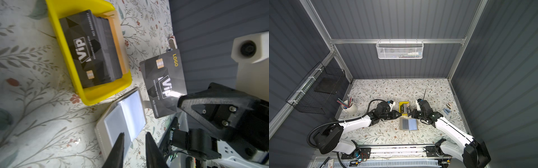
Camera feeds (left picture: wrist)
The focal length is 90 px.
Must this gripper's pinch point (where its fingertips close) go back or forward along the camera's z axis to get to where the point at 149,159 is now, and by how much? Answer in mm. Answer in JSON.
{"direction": "back", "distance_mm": 27}

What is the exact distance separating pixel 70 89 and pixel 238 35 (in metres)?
0.655

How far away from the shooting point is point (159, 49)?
378 mm

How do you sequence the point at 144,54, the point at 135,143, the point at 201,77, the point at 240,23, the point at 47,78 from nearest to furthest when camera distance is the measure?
1. the point at 47,78
2. the point at 135,143
3. the point at 144,54
4. the point at 240,23
5. the point at 201,77

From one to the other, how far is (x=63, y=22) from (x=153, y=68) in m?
0.133

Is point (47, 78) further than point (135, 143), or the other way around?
point (135, 143)

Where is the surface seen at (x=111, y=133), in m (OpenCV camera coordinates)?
(-0.038, 0.079, 0.161)

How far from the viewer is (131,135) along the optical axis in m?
0.223

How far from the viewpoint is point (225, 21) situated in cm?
43.1

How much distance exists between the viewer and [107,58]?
0.449ft

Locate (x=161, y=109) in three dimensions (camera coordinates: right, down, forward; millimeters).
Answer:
(41, 36, 141)

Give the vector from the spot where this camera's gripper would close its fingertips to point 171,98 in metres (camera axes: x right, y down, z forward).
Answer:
(0.054, -0.031, 0.043)

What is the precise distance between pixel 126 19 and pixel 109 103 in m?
0.201

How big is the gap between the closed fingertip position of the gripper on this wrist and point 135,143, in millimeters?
175

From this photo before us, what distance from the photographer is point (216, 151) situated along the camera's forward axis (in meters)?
0.291

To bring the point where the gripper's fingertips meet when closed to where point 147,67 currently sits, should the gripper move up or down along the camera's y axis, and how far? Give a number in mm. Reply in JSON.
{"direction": "up", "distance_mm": 71}

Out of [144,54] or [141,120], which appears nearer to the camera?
[141,120]

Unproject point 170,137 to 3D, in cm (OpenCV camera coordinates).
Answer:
(14.3, 19.9, 37.8)

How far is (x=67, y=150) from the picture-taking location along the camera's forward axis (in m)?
0.131

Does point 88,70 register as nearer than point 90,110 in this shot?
Yes

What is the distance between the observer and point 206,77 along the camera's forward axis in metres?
0.527

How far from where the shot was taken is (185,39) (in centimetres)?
54.3

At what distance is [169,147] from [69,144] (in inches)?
13.86

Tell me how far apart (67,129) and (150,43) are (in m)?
0.310

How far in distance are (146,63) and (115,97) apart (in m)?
0.111

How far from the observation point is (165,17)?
0.453m

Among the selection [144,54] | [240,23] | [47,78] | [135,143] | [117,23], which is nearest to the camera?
[47,78]
